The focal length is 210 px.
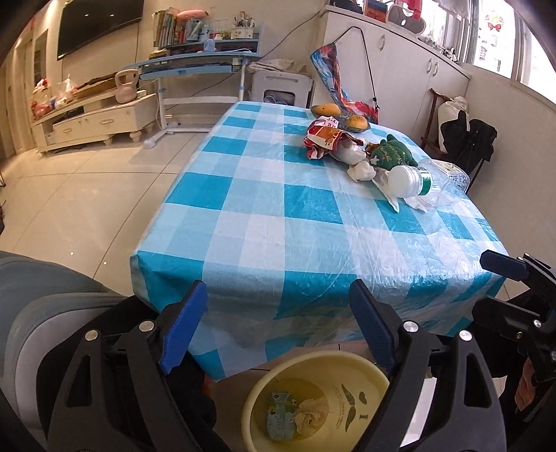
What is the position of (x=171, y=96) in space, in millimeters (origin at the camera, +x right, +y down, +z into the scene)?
(-791, -981, 1268)

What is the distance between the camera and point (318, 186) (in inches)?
9.30

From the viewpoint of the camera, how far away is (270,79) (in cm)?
108.5

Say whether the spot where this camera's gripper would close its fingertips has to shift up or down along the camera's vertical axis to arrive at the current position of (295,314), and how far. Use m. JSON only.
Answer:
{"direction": "down", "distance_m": 0.035}

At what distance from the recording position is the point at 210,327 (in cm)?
17.4

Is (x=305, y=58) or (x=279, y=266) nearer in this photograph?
(x=279, y=266)

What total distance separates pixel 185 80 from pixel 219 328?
1.663 m

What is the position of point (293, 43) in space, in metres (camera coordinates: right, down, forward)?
(0.114, -1.241, 1.068)

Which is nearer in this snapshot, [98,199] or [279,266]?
[279,266]

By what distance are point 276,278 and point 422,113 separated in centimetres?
168.6

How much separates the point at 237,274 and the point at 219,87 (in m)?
1.559

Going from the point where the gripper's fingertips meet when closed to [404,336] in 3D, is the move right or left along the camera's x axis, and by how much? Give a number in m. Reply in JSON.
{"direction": "right", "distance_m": 0.049}

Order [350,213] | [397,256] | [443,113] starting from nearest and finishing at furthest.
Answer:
[397,256]
[350,213]
[443,113]

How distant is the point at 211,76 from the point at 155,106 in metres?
0.463

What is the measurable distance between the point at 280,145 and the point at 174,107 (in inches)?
60.31

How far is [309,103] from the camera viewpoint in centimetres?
122.3

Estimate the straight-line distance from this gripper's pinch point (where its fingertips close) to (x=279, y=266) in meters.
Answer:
0.022

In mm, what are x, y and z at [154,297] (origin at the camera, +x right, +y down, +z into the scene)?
(-99, 58, 147)

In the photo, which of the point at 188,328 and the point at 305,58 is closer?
the point at 188,328

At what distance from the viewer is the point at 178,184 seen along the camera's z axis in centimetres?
20.7

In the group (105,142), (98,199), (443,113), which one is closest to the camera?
(98,199)

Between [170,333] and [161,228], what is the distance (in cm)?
11.4

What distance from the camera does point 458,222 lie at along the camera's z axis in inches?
9.25

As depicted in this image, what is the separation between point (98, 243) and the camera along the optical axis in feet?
2.109

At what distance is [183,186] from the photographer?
20.4 centimetres

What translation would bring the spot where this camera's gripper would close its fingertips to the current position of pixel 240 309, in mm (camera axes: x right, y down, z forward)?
(-27, 29, 25)

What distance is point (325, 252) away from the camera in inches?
6.55
